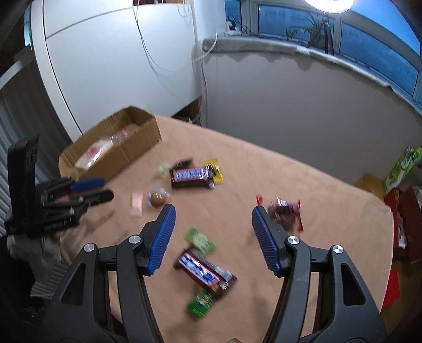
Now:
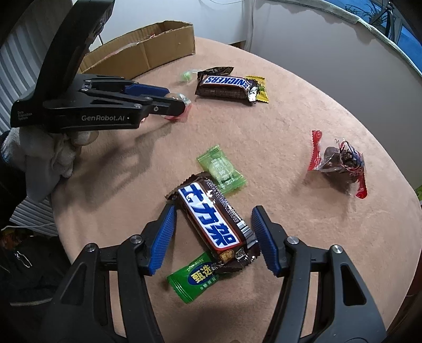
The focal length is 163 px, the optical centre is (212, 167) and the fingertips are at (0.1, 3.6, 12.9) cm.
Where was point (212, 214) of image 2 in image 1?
[200, 268]
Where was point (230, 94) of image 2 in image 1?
[195, 183]
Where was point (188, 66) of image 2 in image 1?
[160, 158]
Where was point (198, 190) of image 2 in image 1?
[189, 257]
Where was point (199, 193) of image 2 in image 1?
[189, 258]
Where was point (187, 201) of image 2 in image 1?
[185, 264]
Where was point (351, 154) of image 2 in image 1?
[284, 207]
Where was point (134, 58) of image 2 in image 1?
[116, 157]
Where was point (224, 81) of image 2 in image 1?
[189, 176]
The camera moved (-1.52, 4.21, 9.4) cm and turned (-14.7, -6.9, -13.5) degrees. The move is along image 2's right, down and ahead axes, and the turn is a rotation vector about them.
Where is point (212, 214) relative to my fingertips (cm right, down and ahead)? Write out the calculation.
In image 1: (200, 268)
Lens distortion: too large to triangulate
Depth ≈ 10.6 cm
Right of the camera = (x − centre x) × depth ÷ focal length = (212 − 212) × 10.6 ÷ 163 = 0.0 cm
Down from the camera = (y − centre y) × depth ÷ focal length = (214 − 167) × 10.6 ÷ 163 = 3.1 cm
From the fingertips = (right, down, depth) − fingertips = (0.0, 3.1, 10.6) − (0.1, 3.6, 12.9) = (-0.1, -0.5, -2.3) cm
Would the fingertips close on that exact spot? maybe
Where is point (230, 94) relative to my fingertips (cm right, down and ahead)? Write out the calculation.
In image 1: (195, 183)
Lens distortion: too large to triangulate
Depth ≈ 18.2 cm
Right of the camera ≈ 2.2 cm
Down from the camera ≈ -8.8 cm
From the fingertips = (right, down, depth) − fingertips = (2.2, -8.8, 18.2) − (0.1, 3.6, 12.9) = (2.1, -12.4, 5.3) cm
Would the fingertips close on that exact spot? no
